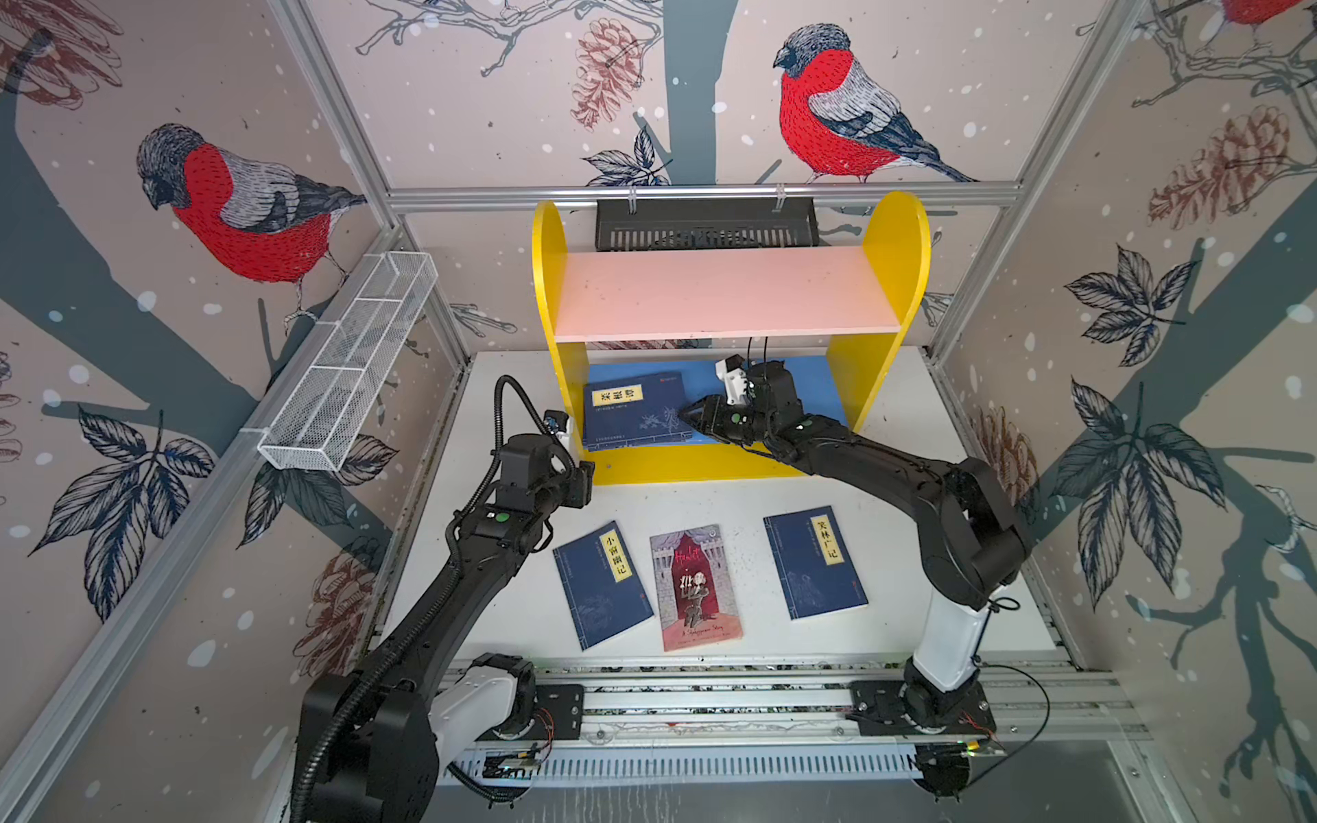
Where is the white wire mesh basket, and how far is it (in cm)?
(314, 430), 70.5 cm
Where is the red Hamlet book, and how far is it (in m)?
(697, 605), 0.839 m
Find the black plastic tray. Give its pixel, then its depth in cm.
(640, 229), 95.5 cm
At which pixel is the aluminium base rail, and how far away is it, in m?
(723, 704), 0.761 m
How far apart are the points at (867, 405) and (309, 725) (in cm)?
79.7
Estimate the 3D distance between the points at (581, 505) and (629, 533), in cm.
19.9
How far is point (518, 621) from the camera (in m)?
0.830
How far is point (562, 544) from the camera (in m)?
0.910
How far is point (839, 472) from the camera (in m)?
0.635
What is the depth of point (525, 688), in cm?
65.4
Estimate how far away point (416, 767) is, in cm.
40.7
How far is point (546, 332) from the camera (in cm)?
68.4
